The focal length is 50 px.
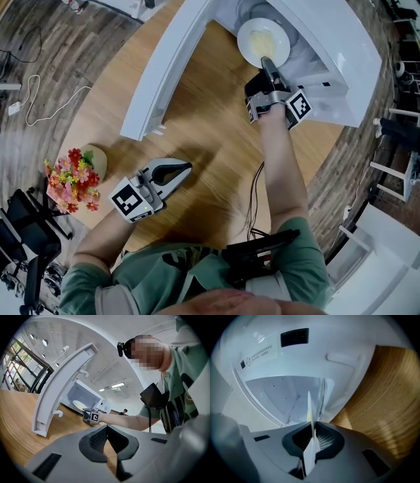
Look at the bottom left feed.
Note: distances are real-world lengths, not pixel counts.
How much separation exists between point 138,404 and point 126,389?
1.397m

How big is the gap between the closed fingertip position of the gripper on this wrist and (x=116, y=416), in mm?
230

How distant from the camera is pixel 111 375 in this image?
3.143 metres

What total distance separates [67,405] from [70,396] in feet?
0.488

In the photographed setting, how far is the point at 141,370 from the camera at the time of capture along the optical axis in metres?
1.387

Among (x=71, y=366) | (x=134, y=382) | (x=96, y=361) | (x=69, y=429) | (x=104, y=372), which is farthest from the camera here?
(x=104, y=372)

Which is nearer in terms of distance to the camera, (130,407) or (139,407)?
(139,407)

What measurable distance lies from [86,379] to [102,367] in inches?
130.50

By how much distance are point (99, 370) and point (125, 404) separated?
3.212 m

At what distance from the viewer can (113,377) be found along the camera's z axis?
126.46 inches

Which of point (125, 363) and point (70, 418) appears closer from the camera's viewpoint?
point (70, 418)

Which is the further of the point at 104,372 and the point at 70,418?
the point at 104,372

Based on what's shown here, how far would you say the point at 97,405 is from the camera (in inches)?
18.11

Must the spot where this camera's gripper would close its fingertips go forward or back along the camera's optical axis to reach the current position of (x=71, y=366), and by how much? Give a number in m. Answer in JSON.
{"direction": "back", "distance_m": 0.039}

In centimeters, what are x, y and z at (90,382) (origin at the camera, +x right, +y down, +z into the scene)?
(-187.5, -207.8, 566.1)

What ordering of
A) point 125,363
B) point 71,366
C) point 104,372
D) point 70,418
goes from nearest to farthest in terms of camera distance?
1. point 71,366
2. point 70,418
3. point 125,363
4. point 104,372

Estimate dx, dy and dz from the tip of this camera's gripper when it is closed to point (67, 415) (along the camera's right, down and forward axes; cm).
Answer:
(-23.3, 4.0, 13.0)

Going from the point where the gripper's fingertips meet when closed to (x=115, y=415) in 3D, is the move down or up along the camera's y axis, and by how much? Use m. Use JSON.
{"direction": "down", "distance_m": 0.056}

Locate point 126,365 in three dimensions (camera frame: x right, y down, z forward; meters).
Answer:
(0.518, -0.898, 1.069)

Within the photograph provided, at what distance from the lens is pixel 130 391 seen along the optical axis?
11.445 ft

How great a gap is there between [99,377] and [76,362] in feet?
14.736

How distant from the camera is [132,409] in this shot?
9.982 feet

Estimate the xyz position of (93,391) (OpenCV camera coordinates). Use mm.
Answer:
(-111, -73, 439)

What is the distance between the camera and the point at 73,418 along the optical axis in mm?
271

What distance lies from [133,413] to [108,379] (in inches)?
118.64

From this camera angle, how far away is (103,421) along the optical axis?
32.8 centimetres

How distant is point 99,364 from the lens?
2.710 meters
